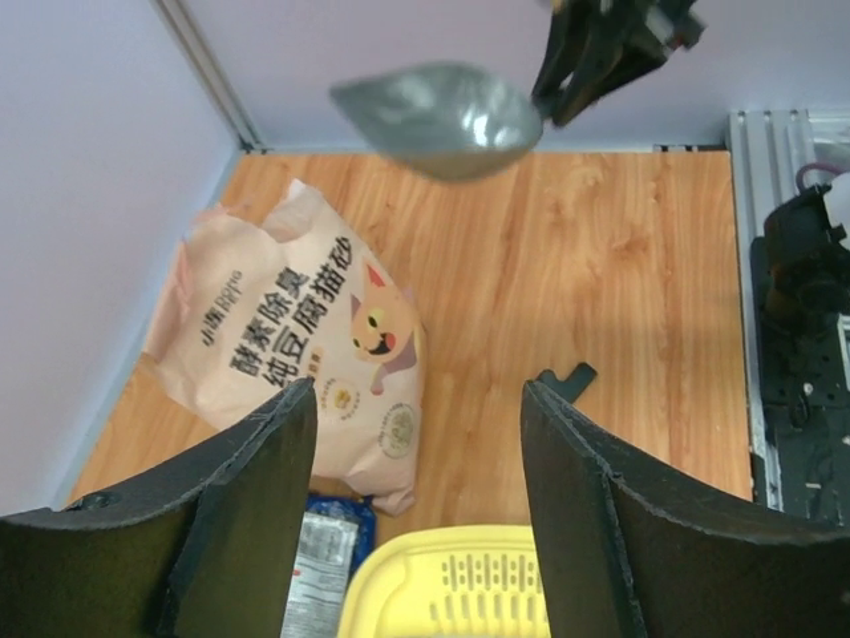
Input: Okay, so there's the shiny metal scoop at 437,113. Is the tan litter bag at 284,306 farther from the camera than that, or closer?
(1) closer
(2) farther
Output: 2
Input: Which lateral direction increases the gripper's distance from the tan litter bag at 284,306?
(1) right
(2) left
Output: 1
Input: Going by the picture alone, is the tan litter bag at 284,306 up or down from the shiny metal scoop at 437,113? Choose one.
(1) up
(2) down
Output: 2
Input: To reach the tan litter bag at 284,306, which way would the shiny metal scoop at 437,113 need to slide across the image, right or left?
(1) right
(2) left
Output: 2
